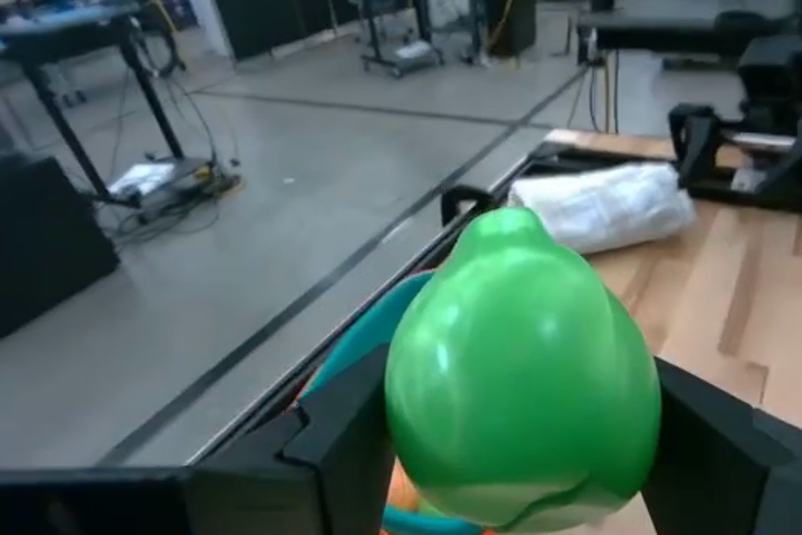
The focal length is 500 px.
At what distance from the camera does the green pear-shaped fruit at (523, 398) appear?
Approx. 7.2 cm
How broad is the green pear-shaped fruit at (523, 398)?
Approx. 4.8 cm
